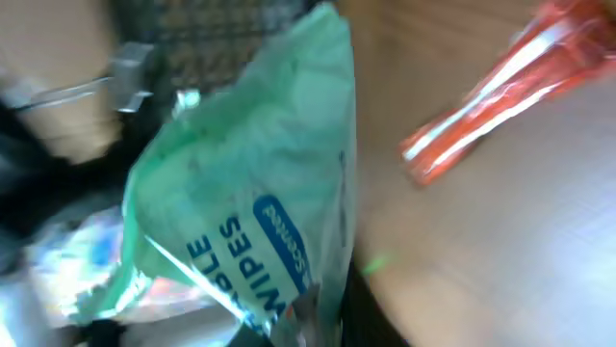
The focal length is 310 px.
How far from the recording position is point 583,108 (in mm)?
176

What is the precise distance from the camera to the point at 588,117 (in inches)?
6.86

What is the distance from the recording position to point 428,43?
0.277m

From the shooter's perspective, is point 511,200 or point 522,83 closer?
point 522,83

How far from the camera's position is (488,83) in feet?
0.683

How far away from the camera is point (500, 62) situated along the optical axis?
203mm

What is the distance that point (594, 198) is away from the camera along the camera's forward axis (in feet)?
0.592

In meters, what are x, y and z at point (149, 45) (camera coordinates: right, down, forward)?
(-0.132, -0.108, 0.264)

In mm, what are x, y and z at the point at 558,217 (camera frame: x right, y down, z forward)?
(166, 29, 202)

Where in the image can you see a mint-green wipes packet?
[249, 193]

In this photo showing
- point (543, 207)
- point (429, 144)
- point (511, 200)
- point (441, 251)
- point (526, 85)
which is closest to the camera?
point (526, 85)

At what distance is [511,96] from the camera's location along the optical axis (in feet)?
0.615

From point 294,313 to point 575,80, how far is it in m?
0.187

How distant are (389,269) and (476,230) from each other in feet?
0.645

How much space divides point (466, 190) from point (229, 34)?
0.342 metres

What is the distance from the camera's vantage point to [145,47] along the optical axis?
26.2 centimetres
